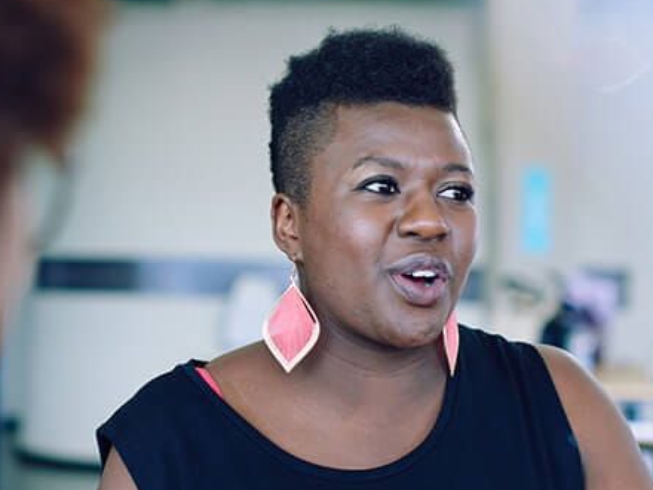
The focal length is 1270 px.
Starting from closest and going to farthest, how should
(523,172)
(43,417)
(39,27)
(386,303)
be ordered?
1. (39,27)
2. (386,303)
3. (523,172)
4. (43,417)

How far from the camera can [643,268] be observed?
27.4 ft

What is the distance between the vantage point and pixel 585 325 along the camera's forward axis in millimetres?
4995

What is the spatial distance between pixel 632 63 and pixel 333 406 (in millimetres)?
7215

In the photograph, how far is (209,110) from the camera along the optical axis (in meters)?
7.90

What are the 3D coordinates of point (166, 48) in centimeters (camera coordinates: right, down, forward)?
(-97, -120, 796)

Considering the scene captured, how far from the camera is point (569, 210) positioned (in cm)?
683

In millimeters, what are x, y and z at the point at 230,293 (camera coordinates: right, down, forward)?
(-591, 302, 7941)

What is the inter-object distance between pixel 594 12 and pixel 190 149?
2.70 meters

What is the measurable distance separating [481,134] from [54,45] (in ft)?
22.7

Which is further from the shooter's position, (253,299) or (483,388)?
(253,299)

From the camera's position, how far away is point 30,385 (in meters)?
8.38

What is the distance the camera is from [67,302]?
26.6ft

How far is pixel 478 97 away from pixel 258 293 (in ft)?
5.78

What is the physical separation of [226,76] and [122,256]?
128 centimetres

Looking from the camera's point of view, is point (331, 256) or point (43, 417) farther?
point (43, 417)

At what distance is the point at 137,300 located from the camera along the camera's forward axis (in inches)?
314

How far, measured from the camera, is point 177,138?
25.9 ft

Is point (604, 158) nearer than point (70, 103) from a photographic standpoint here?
No

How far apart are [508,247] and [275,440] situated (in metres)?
5.53

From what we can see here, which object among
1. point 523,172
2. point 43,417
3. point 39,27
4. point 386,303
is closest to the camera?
point 39,27

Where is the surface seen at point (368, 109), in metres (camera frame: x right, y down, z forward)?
(0.05, -0.16, 1.46)

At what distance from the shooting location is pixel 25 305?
839cm
